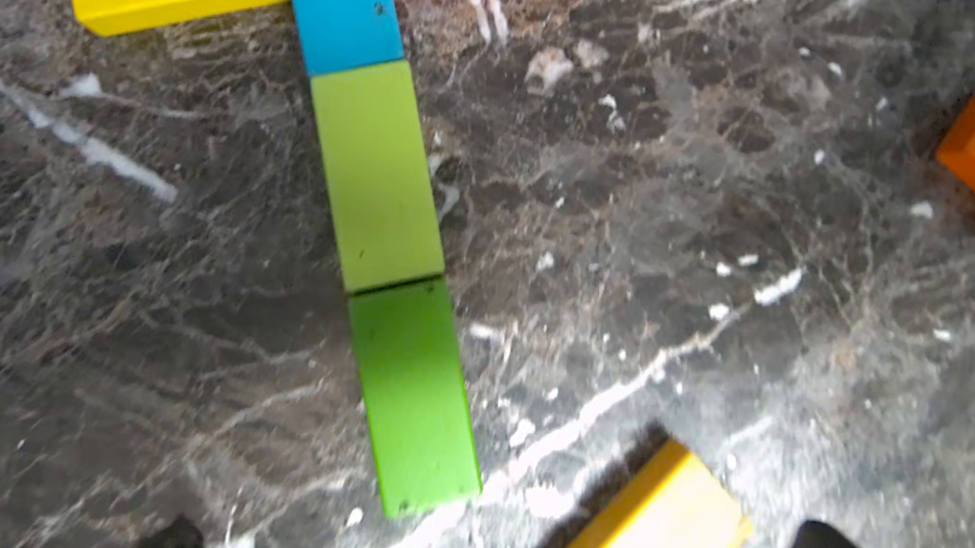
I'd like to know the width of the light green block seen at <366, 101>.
About 2.9 cm.
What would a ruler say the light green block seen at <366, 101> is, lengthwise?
About 6.0 cm.
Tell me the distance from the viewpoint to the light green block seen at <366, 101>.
About 17.6 cm.
